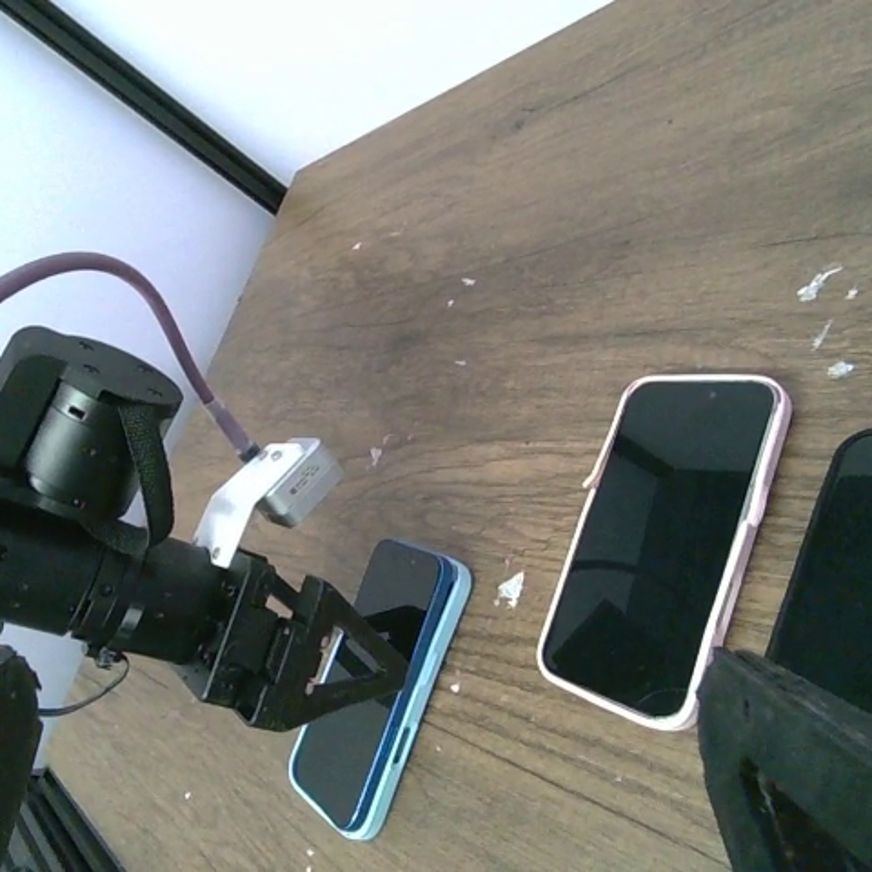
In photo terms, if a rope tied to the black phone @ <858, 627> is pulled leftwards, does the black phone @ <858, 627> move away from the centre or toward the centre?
toward the centre
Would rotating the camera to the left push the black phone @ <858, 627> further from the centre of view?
yes
